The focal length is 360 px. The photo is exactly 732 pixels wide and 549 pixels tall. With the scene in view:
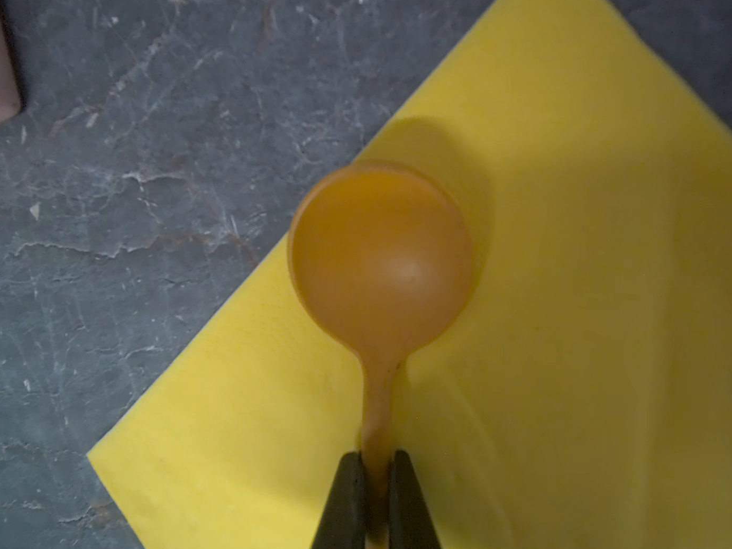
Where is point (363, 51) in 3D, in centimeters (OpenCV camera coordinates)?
(-0.1, -5.1, 8.6)

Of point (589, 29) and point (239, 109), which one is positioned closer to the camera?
point (589, 29)

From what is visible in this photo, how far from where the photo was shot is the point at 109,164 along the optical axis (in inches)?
4.61

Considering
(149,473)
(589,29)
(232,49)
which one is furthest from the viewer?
(149,473)

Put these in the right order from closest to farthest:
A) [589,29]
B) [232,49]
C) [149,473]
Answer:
[589,29] < [232,49] < [149,473]

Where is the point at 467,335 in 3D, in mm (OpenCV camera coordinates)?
(25, 14, 86)

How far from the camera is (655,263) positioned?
0.072 meters

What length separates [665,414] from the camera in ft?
0.246

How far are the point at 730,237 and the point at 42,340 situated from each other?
21.2cm

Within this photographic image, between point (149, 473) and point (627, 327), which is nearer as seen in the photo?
point (627, 327)

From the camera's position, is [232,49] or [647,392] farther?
[232,49]

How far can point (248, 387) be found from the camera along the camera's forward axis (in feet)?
0.363

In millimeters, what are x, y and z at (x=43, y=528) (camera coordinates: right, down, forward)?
(-141, 104, 160)

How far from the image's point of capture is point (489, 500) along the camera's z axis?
91mm

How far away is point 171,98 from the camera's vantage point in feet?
0.347

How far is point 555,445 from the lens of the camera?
0.083 meters

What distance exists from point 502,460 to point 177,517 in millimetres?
114

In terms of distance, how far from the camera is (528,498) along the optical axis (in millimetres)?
88

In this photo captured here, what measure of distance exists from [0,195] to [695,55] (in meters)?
0.212

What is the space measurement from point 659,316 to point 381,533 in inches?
3.09

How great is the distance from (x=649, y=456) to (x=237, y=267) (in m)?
0.113

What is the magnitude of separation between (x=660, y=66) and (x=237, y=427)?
0.137m

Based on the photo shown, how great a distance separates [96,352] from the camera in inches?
5.21
